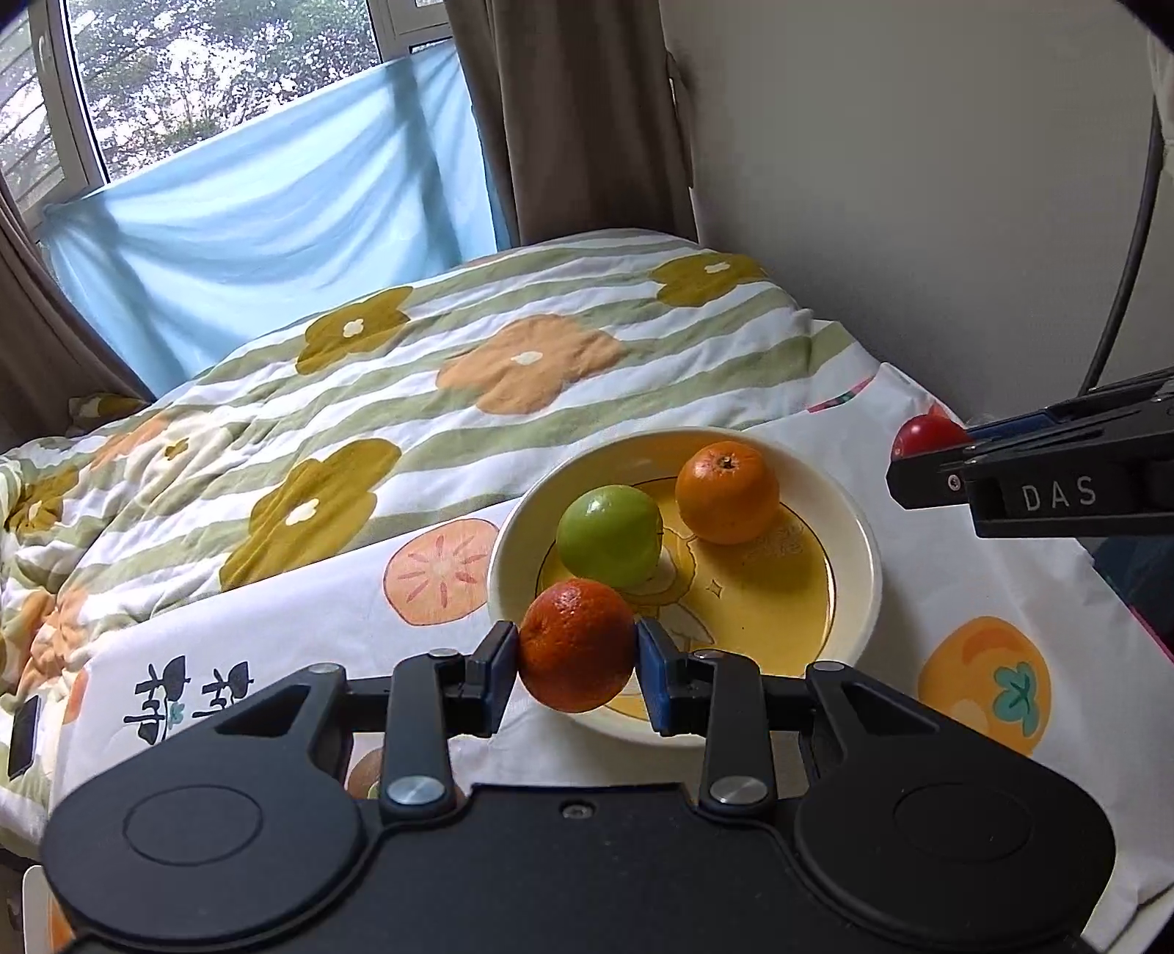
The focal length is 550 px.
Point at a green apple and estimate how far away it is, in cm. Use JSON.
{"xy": [610, 536], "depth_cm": 26.9}
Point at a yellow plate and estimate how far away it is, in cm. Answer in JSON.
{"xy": [855, 529], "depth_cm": 26.4}
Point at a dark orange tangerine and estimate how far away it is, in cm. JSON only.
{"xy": [578, 646], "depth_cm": 13.7}
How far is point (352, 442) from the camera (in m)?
0.762
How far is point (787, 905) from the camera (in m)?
0.042
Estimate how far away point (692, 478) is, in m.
0.292
